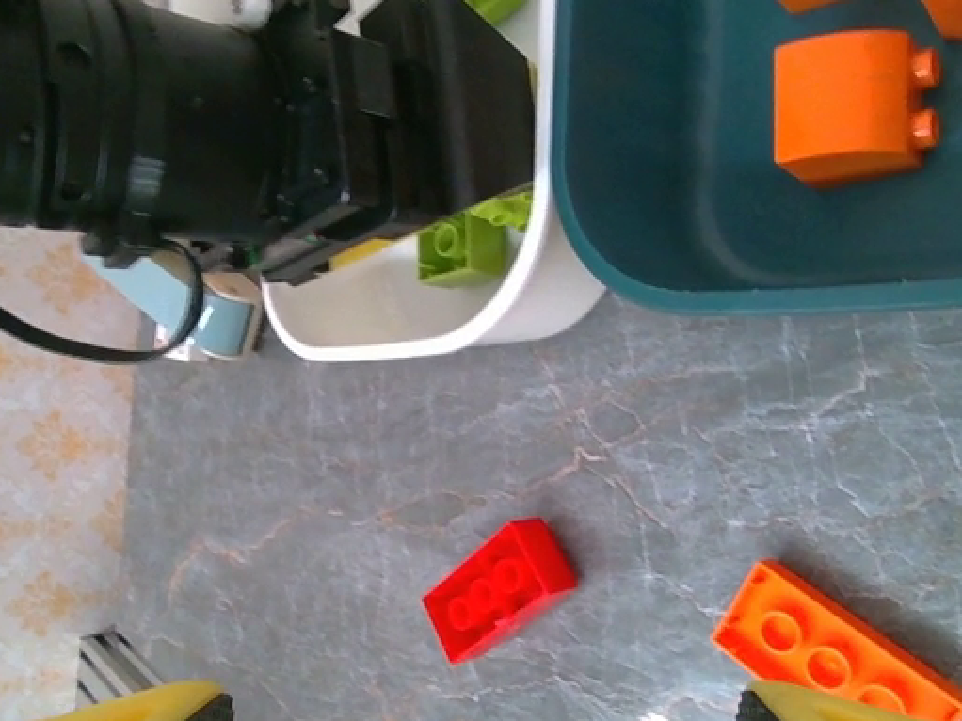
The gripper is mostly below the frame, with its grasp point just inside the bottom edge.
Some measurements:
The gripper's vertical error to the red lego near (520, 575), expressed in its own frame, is 9.6 centimetres down.
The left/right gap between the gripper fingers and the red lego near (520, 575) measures 1.5 centimetres right.
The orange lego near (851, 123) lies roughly 17.9 centimetres from the fingertips.
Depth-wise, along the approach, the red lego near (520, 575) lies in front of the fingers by 15.9 centimetres.
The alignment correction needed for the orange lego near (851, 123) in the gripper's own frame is 9.6 centimetres right and 6.3 centimetres up.
